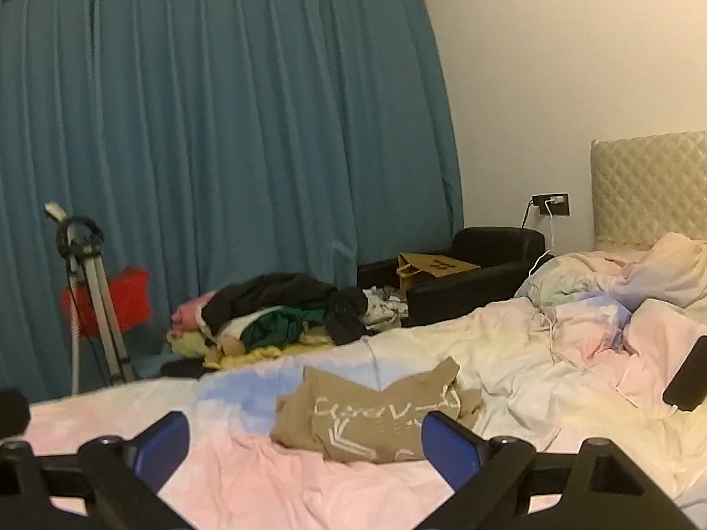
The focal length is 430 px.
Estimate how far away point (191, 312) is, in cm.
176.5
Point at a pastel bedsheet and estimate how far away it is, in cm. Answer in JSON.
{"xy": [570, 375], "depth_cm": 61.4}
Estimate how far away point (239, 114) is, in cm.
184.3
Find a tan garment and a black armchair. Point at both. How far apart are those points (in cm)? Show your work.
Tan garment: at (335, 417), depth ≈ 59.4 cm
Black armchair: at (502, 247), depth ≈ 176.3 cm
Difference in the image plane ≈ 94.9 cm
Depth difference = 176.3 - 59.4 = 116.9 cm
Distance = √(difference in the image plane² + depth difference²) = √(94.9² + 116.9²) = 150.6 cm
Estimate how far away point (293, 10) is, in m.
1.762
